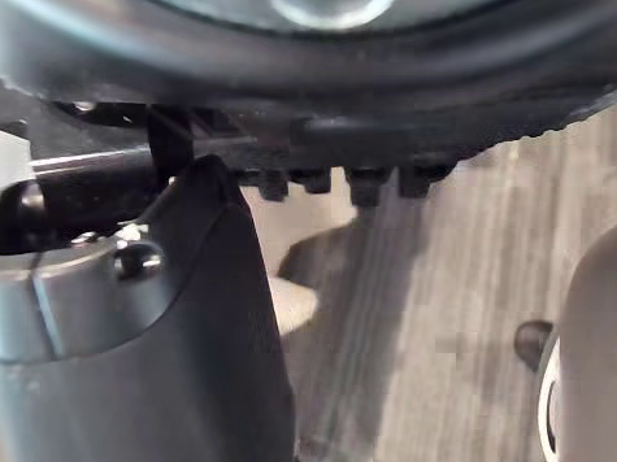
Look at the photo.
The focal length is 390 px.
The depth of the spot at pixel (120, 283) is 2.0 in.
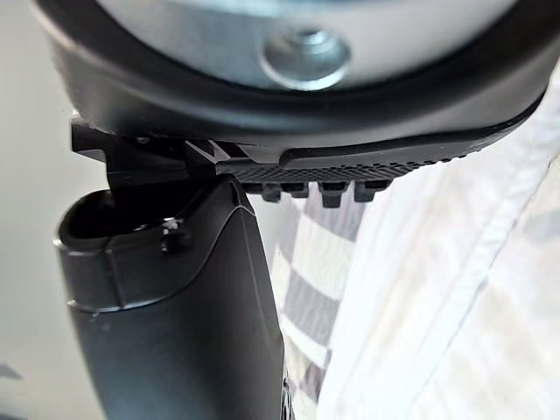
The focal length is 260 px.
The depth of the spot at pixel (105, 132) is 2.6 in.
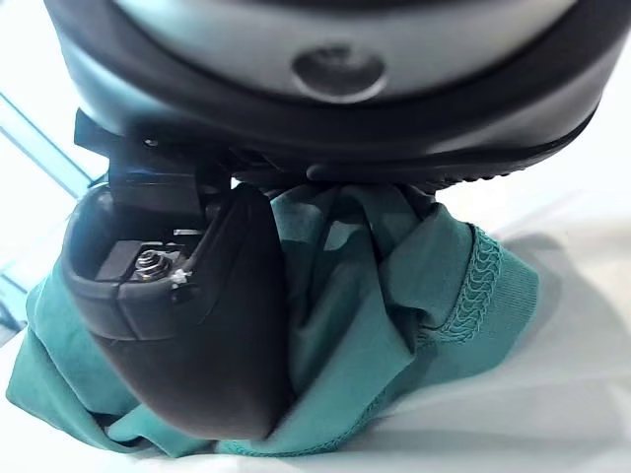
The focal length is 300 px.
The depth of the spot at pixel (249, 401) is 2.6 in.
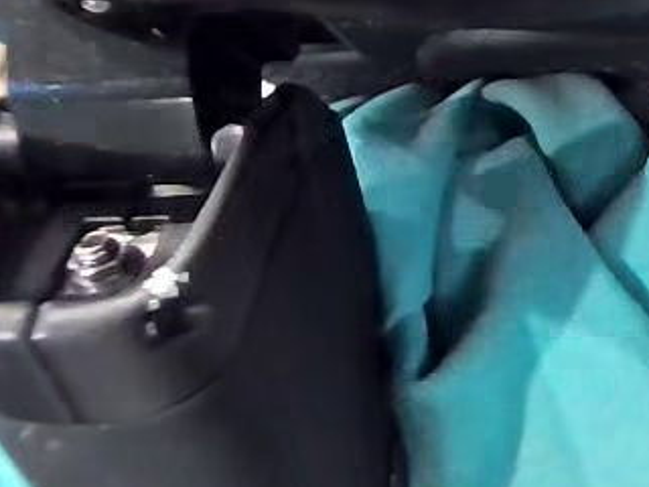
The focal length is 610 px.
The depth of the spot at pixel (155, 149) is 2.5 in.
